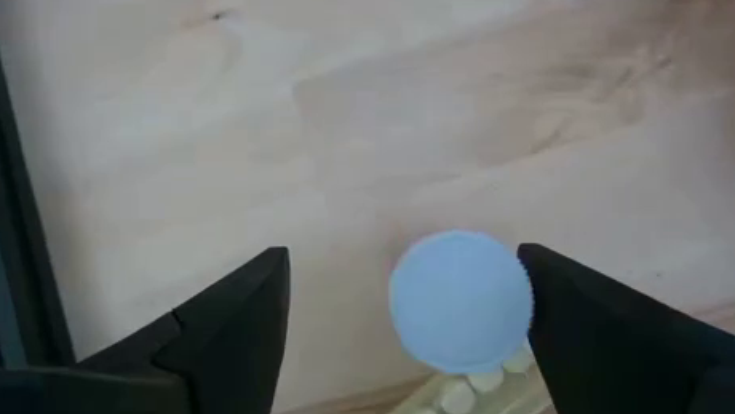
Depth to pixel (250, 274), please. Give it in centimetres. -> The camera is 9.1 cm from pixel (250, 274).
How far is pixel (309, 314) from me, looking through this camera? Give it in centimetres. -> About 15.6 cm.
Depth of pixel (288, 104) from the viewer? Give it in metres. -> About 0.159 m.
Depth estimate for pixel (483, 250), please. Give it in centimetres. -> 9.6 cm, roughly.
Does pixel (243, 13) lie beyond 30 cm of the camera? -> Nope
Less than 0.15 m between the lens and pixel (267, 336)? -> Yep
